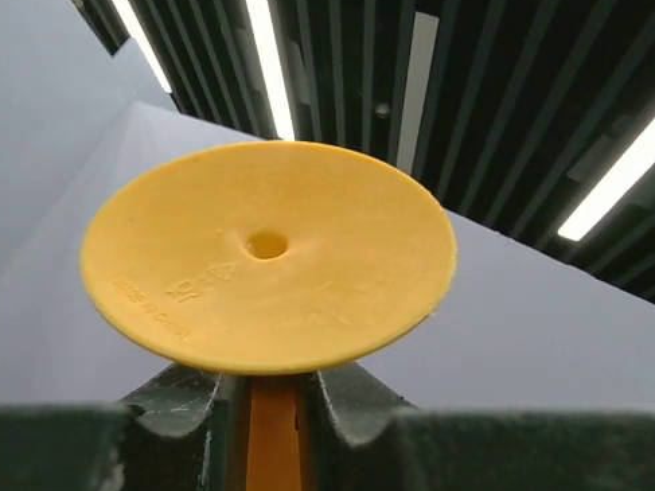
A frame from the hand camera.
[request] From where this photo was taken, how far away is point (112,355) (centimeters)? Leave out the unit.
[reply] 72.6
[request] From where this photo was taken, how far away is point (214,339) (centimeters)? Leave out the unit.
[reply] 8.4
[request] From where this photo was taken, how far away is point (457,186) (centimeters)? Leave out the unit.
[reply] 302.6
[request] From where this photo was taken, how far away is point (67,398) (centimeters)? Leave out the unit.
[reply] 71.0
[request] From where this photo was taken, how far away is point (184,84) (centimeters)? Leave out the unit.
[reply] 323.5
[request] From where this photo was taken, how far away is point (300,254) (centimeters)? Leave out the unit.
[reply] 10.3
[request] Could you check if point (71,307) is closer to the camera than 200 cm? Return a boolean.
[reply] True
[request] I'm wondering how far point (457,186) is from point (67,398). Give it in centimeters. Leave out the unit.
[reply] 261.7
